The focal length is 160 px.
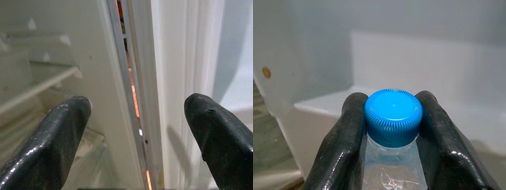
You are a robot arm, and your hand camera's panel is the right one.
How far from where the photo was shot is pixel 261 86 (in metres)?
0.217

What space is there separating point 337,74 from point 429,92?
0.201 meters

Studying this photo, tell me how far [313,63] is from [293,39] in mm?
45

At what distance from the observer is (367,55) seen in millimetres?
234

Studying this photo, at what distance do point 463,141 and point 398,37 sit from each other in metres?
0.173

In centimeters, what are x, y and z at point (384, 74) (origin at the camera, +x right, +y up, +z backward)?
(0.9, 2.8, -24.1)

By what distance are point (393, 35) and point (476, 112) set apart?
0.150 m

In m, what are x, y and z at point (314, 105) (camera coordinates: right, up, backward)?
(-0.094, -0.018, -0.232)

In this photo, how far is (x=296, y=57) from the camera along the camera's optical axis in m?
0.246

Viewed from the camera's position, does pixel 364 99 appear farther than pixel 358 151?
Yes

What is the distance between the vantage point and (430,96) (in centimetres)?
8.6

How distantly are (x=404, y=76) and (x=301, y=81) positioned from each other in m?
0.165

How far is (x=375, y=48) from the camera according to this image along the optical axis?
22.5 cm

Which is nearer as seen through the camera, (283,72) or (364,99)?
(364,99)

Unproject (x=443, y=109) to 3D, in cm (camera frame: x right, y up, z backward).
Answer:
(3.1, -0.8, -7.6)

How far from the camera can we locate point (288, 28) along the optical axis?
0.224 metres

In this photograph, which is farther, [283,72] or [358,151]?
[283,72]

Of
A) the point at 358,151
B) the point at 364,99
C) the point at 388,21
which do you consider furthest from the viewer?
the point at 388,21

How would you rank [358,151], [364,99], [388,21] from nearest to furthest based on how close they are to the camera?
[358,151], [364,99], [388,21]

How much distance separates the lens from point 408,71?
22.7 centimetres

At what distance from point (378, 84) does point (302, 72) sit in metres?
0.127

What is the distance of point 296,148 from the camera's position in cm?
29.8

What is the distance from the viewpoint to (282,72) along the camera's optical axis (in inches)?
9.11
